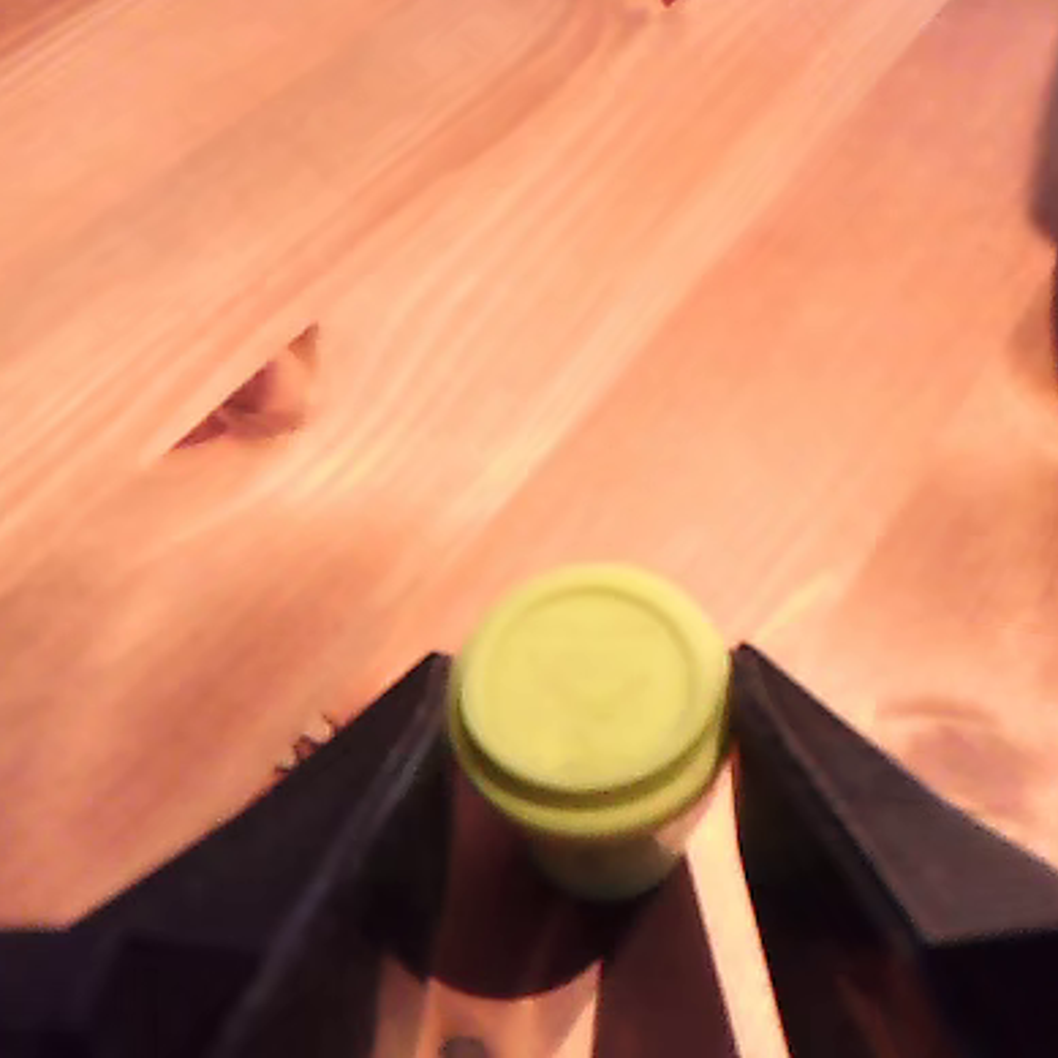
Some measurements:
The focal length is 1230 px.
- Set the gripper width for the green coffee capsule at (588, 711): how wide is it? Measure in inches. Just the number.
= 1.1
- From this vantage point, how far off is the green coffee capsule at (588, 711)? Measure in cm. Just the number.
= 12.2
